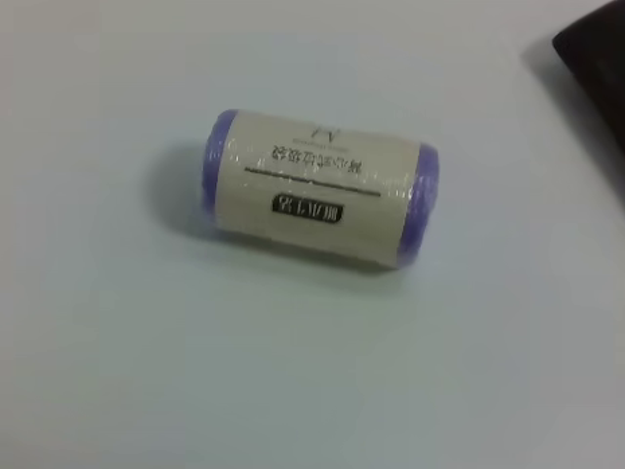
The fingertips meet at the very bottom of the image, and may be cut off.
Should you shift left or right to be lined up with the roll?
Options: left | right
right
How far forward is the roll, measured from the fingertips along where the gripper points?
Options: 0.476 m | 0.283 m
0.283 m
